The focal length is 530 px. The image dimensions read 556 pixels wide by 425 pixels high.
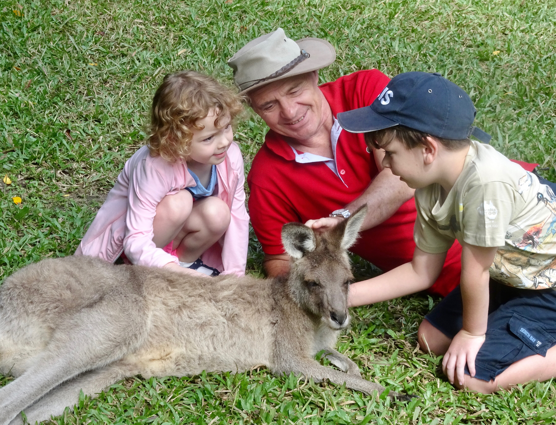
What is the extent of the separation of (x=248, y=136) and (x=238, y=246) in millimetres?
2128

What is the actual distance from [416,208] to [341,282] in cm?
68

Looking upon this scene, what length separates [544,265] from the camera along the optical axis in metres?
3.19

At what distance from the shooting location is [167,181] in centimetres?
373

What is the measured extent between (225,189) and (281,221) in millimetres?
536

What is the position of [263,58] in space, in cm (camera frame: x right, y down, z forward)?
(-10, -110, 379)

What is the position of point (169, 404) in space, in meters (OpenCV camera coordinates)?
(-0.62, 1.11, 3.07)

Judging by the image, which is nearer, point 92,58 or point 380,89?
point 380,89

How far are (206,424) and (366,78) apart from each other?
280cm

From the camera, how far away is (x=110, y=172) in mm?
5555

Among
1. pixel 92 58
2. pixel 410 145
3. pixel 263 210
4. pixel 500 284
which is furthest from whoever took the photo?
pixel 92 58

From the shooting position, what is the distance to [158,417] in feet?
9.75

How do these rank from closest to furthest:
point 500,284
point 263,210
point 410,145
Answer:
point 410,145, point 500,284, point 263,210

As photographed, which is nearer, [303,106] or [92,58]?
[303,106]

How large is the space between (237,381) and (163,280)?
791 millimetres

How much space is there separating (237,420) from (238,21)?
5919 millimetres

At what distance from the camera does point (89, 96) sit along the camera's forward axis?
6336 mm

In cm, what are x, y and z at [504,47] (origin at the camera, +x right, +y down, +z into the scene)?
(314, -228, 740)

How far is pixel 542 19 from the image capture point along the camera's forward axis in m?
7.98

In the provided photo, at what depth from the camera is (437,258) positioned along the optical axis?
348 centimetres

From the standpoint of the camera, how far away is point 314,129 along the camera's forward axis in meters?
4.07

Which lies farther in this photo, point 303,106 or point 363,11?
point 363,11

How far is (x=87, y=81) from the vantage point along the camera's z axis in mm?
6496
